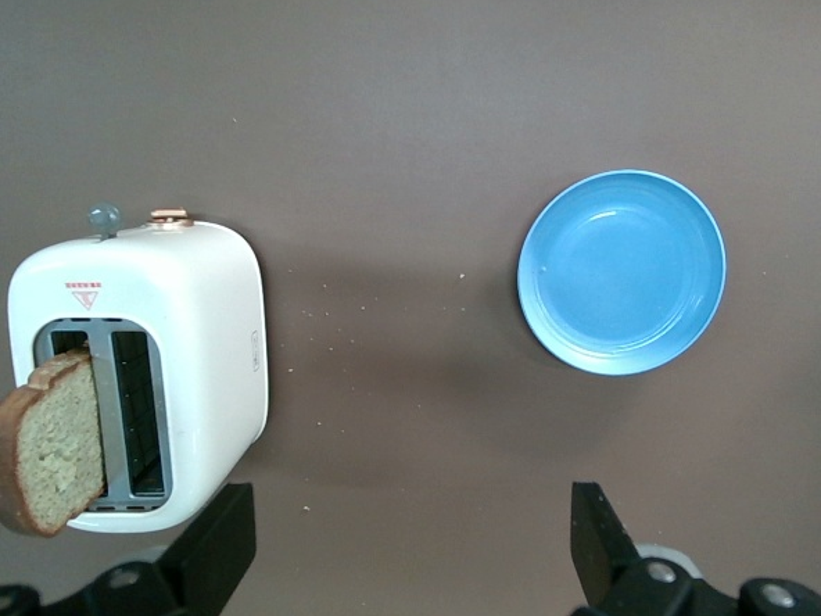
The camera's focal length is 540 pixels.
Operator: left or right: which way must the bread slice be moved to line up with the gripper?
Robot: right
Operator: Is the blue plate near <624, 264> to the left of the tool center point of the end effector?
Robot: nope
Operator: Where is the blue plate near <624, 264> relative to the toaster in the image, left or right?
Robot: right
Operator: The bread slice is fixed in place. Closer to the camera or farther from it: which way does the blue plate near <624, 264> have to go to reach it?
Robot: closer
